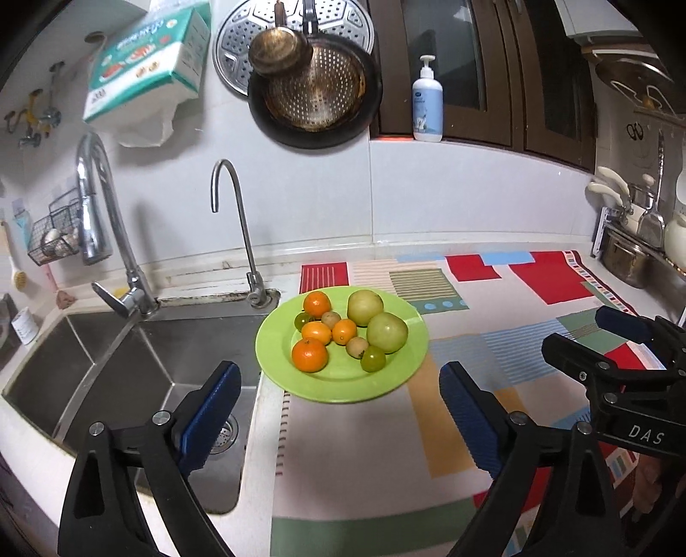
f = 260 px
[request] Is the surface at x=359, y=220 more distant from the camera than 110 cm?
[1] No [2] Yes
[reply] 1
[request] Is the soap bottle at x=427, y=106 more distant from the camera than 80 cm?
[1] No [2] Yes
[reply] 1
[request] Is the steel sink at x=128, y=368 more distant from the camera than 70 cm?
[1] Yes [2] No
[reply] 2
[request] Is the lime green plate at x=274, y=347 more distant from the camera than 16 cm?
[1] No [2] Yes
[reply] 2
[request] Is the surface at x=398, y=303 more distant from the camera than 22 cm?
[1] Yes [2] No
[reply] 1
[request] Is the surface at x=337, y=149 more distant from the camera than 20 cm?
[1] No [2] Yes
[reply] 2
